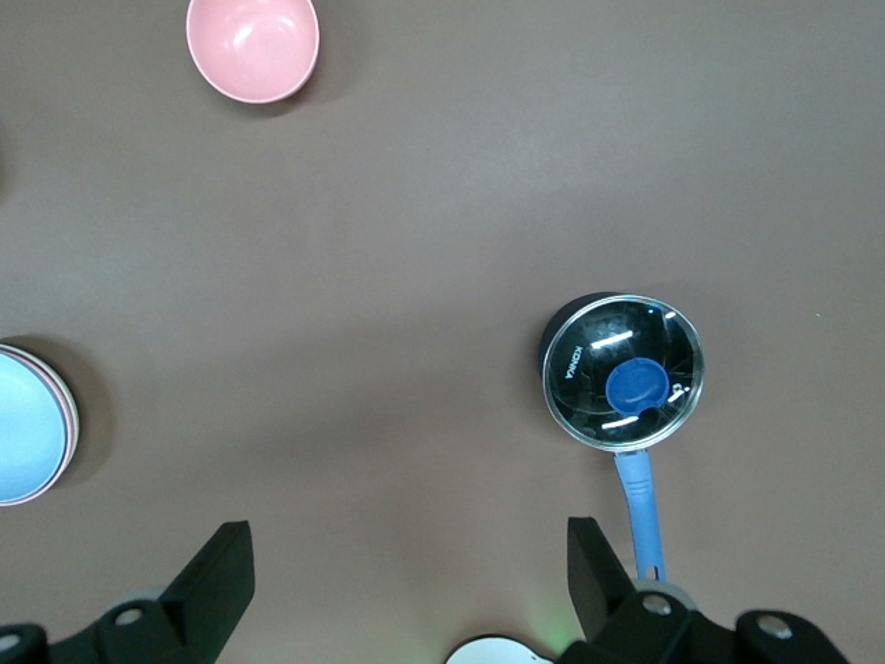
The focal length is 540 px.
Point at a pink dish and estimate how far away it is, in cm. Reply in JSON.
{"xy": [253, 47], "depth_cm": 57.4}
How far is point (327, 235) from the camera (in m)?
0.626
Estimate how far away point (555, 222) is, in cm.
61.5
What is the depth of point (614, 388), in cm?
51.9
